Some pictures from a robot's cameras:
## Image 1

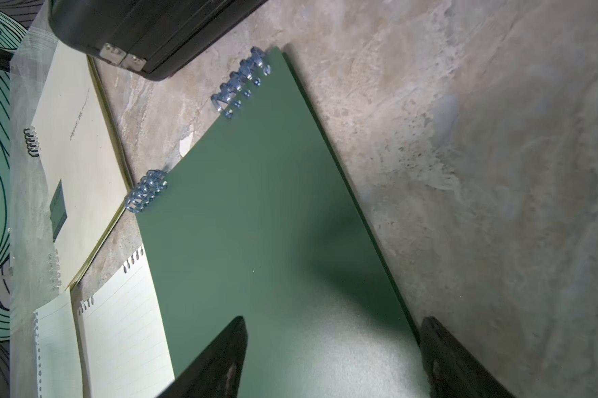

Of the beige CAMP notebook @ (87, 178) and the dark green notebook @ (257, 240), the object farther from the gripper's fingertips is the beige CAMP notebook.
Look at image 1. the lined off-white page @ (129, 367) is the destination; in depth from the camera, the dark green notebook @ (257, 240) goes farther
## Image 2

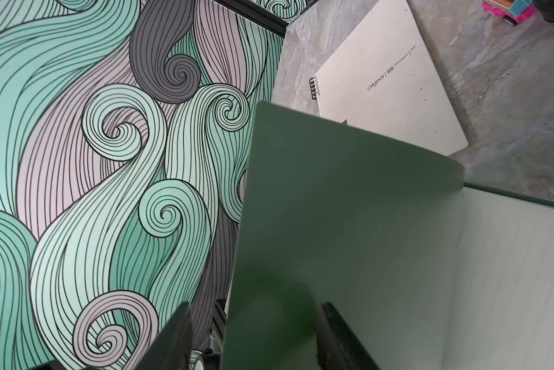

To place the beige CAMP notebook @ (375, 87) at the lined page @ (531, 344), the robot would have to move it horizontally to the right in the image.
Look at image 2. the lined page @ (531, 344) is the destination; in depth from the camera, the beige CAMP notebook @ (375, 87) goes closer
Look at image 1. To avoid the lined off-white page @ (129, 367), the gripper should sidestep right.
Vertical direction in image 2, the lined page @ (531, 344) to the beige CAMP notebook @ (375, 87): up.
